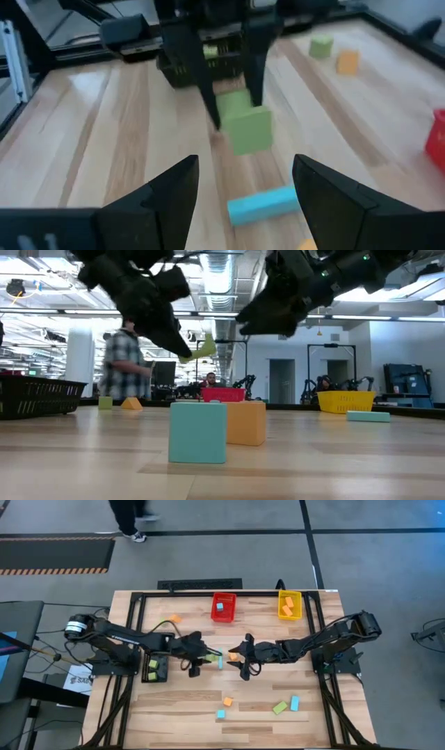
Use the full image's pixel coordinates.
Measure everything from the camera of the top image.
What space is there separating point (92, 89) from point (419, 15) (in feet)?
2.25

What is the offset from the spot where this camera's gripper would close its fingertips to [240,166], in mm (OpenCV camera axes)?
(7, 29, 165)

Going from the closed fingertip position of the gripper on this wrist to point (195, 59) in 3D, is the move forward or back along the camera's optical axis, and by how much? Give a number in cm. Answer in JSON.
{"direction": "forward", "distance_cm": 6.5}

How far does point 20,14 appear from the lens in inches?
16.00

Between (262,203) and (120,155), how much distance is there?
202 mm

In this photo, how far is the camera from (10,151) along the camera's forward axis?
32.4 cm

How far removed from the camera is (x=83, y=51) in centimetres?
50.3

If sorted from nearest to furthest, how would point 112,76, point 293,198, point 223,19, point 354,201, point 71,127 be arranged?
point 354,201 → point 223,19 → point 293,198 → point 71,127 → point 112,76

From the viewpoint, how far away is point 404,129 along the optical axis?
0.29 m

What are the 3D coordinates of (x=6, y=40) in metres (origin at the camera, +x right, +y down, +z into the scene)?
(-0.395, -0.156, 0.402)

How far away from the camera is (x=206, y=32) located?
7.44 inches

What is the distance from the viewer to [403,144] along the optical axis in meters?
0.28

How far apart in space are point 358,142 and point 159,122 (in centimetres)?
27.6

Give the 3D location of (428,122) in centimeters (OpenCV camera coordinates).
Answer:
(26.9, -0.6, 29.6)

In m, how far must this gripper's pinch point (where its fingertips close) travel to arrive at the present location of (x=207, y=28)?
0.13

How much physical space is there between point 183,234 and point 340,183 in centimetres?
5.8

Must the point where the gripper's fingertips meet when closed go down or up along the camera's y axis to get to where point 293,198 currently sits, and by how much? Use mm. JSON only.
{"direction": "down", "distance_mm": 49}

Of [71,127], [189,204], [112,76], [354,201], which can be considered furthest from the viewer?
[112,76]

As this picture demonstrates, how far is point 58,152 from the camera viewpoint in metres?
0.31

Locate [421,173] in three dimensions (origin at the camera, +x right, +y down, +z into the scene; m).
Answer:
(0.217, 0.051, 0.247)

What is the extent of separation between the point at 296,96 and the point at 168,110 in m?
0.21

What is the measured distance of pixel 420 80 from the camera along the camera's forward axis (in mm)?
358

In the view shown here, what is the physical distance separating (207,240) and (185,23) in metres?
0.20

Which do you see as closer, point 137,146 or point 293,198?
point 293,198

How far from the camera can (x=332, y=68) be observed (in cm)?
40.3

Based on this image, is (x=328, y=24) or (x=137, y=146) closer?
(x=137, y=146)

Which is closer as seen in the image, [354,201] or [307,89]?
[354,201]
